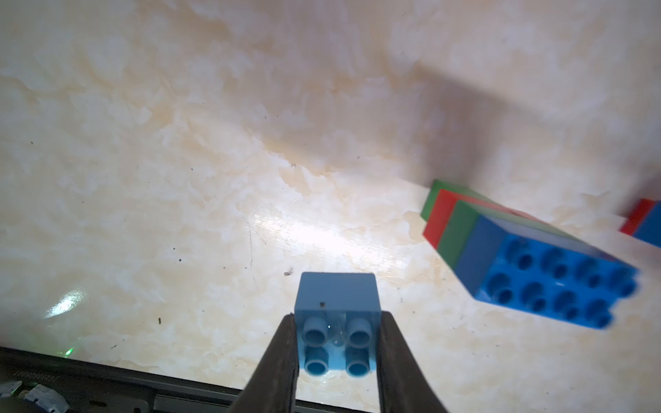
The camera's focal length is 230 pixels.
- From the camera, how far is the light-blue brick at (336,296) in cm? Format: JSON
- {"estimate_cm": 9.0}
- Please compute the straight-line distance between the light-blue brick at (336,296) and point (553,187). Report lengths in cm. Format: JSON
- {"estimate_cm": 21.4}
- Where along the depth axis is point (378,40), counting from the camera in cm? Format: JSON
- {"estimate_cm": 15.2}
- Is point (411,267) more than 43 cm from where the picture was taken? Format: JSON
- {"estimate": false}
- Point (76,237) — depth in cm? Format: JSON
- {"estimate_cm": 18.0}
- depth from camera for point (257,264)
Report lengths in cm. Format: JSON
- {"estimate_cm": 19.7}
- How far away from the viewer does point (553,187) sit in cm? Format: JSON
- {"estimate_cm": 19.1}
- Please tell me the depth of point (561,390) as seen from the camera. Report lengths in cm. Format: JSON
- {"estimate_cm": 27.3}
